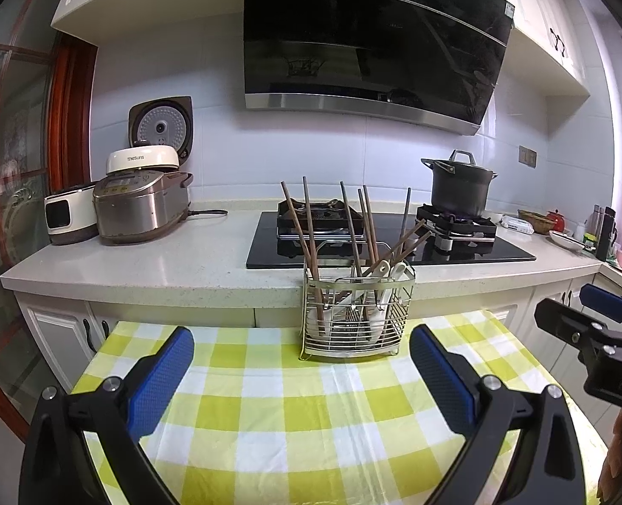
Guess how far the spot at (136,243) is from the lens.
0.590m

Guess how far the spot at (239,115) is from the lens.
0.828m

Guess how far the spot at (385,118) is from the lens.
0.874m

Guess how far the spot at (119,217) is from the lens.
0.532m

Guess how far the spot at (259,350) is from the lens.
0.404m

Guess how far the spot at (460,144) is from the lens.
0.952m

